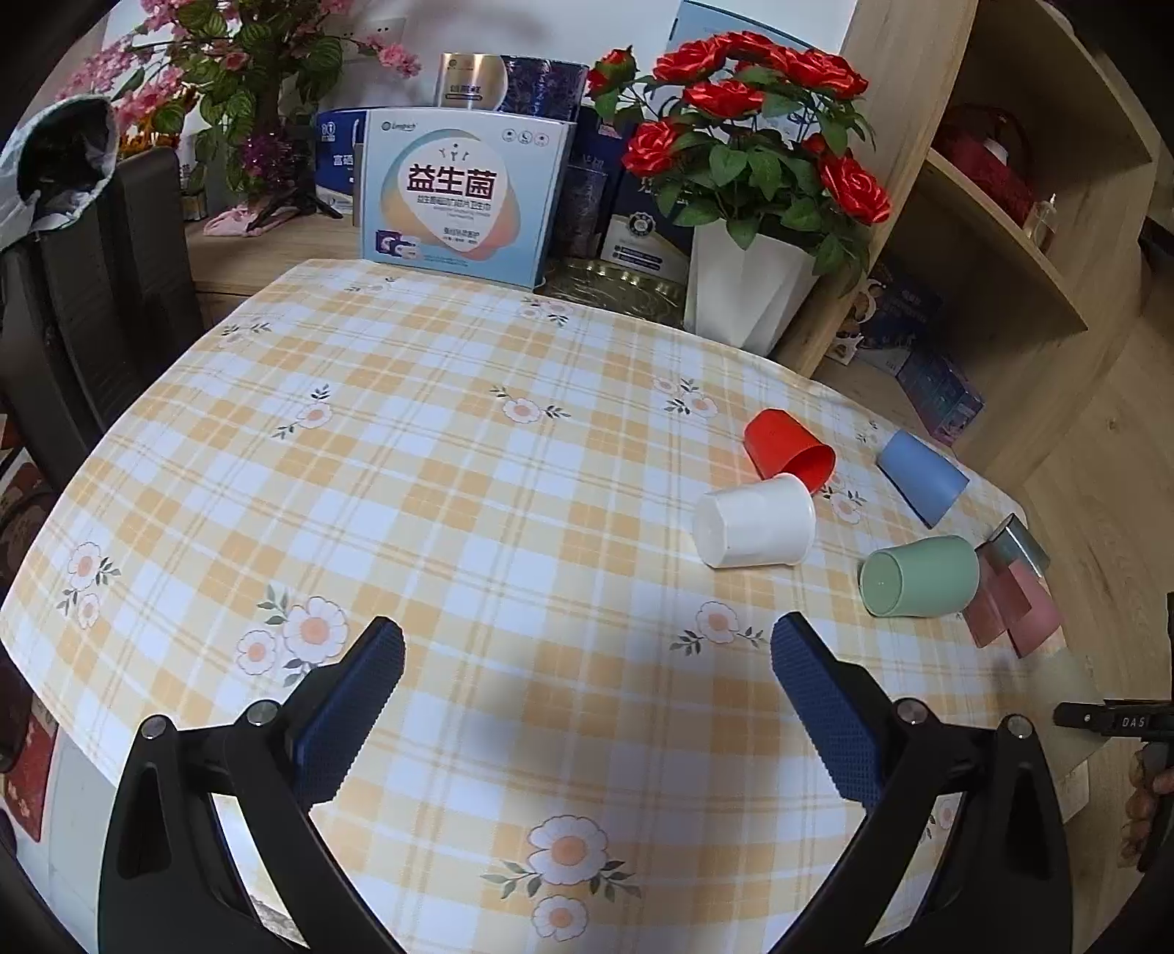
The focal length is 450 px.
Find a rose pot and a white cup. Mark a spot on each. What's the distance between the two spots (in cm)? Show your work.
Rose pot: at (743, 296), depth ~ 43.9 cm
White cup: at (756, 525), depth ~ 25.8 cm
Difference across the image ~ 24.1 cm
Depth difference = 43.9 - 25.8 = 18.1 cm
Distance = sqrt(difference across the image**2 + depth difference**2) = sqrt(24.1**2 + 18.1**2) = 30.1 cm
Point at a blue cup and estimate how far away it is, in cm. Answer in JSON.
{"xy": [919, 472], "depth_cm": 37.8}
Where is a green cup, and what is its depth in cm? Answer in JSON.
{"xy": [927, 577], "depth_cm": 26.0}
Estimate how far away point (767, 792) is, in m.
0.192
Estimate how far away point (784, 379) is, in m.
0.482
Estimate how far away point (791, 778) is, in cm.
19.9
